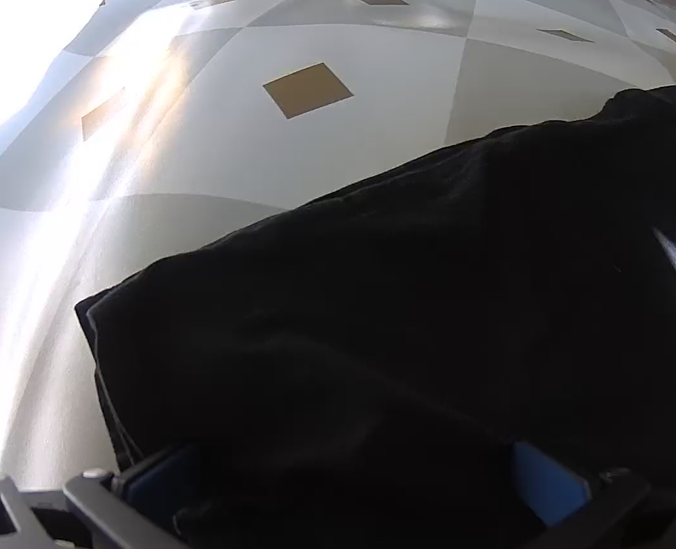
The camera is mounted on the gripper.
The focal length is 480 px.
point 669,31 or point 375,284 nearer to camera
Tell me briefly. Of point 669,31 and point 375,284, the shallower in depth is point 375,284.
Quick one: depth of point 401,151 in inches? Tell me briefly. In this image, the depth of point 401,151 is roughly 9.2 inches.
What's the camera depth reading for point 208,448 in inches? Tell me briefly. The z-distance from the camera to point 208,448 is 5.3 inches.
